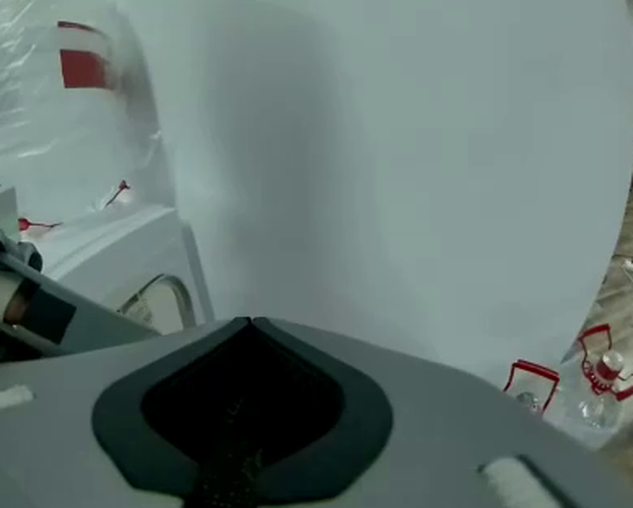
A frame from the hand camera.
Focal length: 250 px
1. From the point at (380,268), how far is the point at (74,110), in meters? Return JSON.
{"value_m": 0.547}
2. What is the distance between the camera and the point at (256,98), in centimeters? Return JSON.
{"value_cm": 32.5}
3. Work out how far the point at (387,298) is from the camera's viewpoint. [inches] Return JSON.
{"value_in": 19.6}
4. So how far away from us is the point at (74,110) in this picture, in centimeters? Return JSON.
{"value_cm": 18.3}
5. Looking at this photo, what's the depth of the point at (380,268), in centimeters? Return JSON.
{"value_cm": 46.5}
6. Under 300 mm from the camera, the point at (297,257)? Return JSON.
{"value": false}
